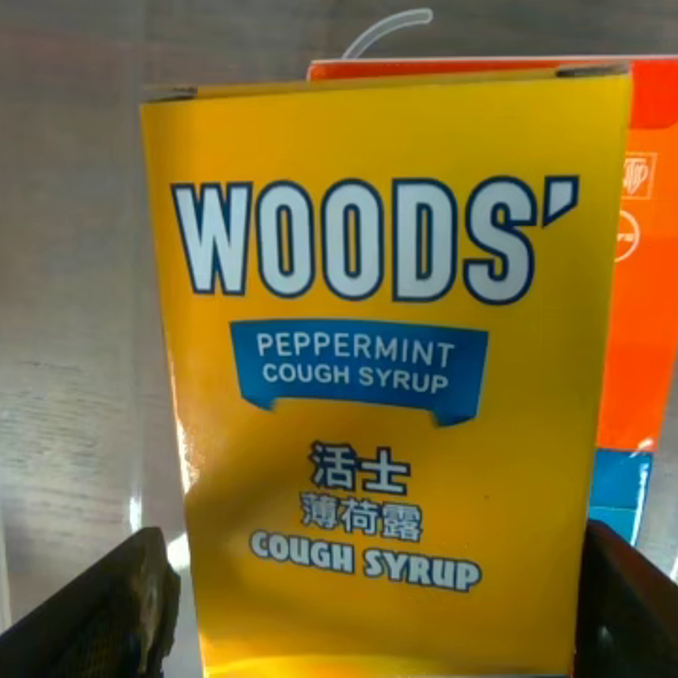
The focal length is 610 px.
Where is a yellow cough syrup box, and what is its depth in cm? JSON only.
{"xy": [388, 208], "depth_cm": 6.9}
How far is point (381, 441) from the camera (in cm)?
7.7
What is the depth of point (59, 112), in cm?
17.2
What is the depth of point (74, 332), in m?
0.19
